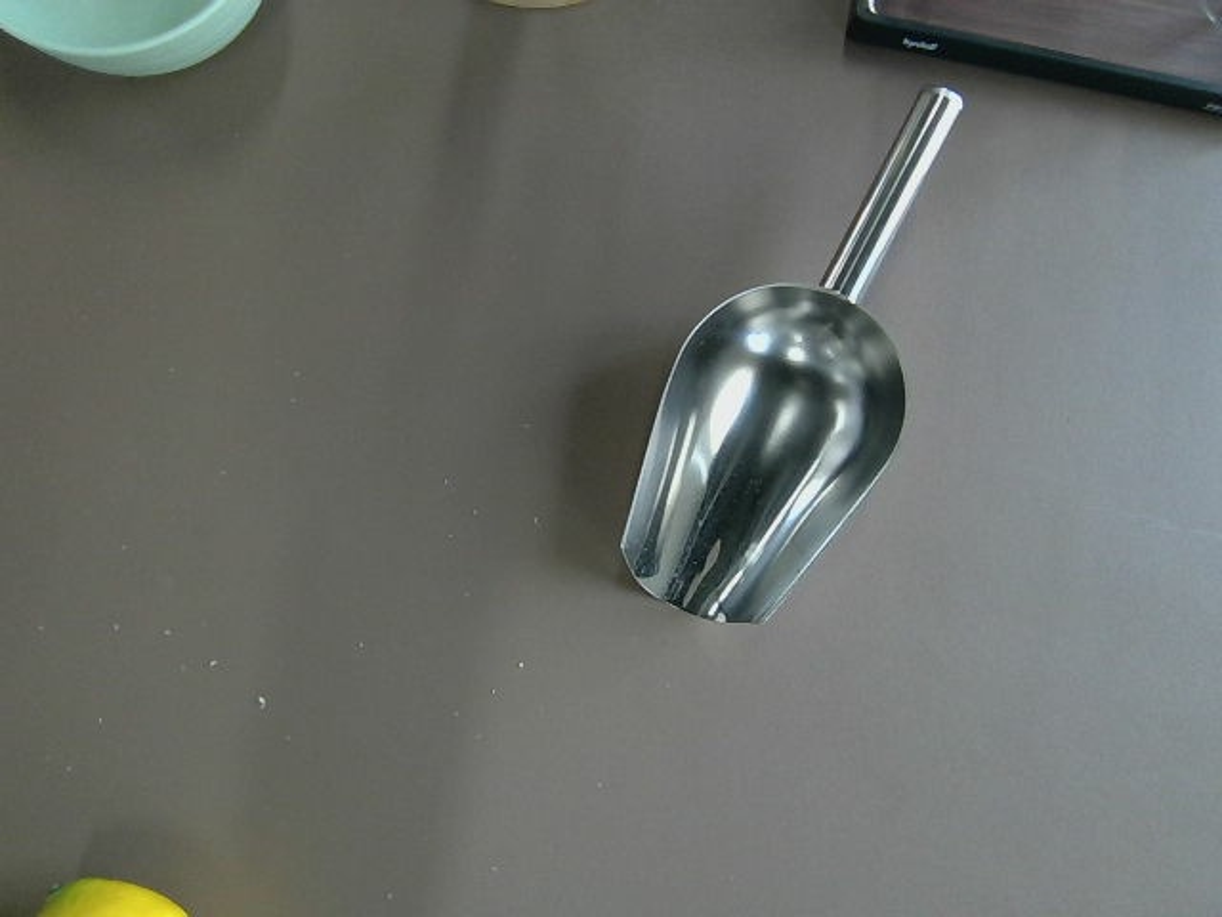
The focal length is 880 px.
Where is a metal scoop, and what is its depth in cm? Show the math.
Position in the image: (778, 421)
Edges: (717, 307), (902, 386)
Apparent size = sqrt((902 - 717)^2 + (386 - 307)^2) = 201 px
Actual size: about 8.1 cm
Distance = focal length * actual size / apparent size = 880 * 8.1 / 201 = 35.5 cm
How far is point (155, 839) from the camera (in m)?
0.377
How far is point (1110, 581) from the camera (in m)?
0.397
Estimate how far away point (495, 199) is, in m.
0.406
